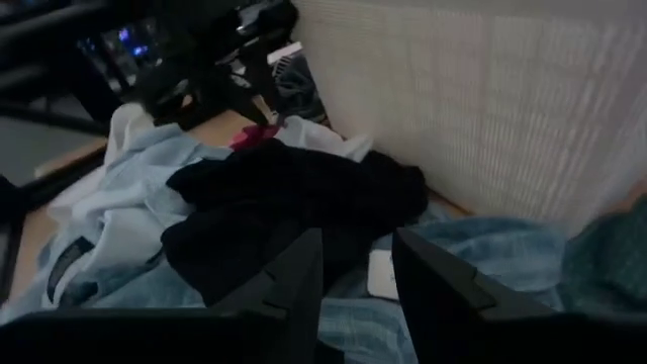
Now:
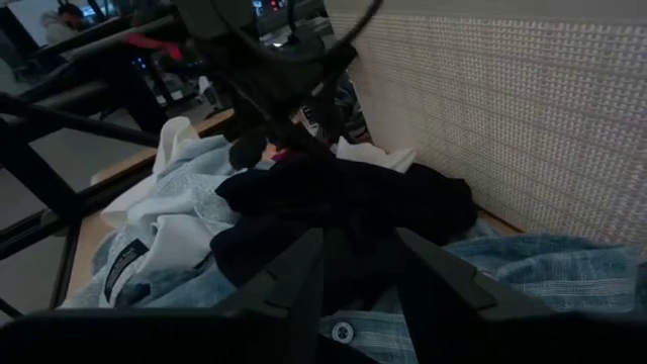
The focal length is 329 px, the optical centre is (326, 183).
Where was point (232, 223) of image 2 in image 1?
[184, 216]
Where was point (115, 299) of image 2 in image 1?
[59, 299]
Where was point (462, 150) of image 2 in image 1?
[415, 136]
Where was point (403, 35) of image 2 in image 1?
[356, 21]
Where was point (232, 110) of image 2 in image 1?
[189, 97]
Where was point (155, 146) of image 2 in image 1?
[106, 135]
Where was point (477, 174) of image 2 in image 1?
[430, 159]
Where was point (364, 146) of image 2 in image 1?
[324, 132]
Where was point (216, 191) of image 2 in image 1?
[168, 183]
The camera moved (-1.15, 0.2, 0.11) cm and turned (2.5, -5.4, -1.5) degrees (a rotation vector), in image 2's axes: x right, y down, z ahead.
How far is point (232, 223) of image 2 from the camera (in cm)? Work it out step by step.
Same point in image 1: (184, 216)
Lens distortion: small
With the camera's turn undone = (184, 216) rotated by (-2.5, 5.4, 1.5) degrees = (218, 226)
Parallax in x = 218 − 232 = -14 px
Pixels from centre = 218 − 326 = -108 px
Depth = (focal length × move right − pixels from centre × move ahead) ÷ parallax = (329 × (-1.15) − (-108) × 0.11) ÷ (-14) = (-378.35 − (-11.88)) ÷ (-14) = -366.47 ÷ (-14) = 26.2 cm
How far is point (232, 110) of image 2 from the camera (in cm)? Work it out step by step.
Same point in image 1: (189, 97)
Lens distortion: small
With the camera's turn undone = (189, 97) rotated by (-2.5, 5.4, 1.5) degrees = (227, 112)
Parallax in x = 227 − 232 = -5 px, too small to triangulate
Estimated depth ≈ 74.0 cm
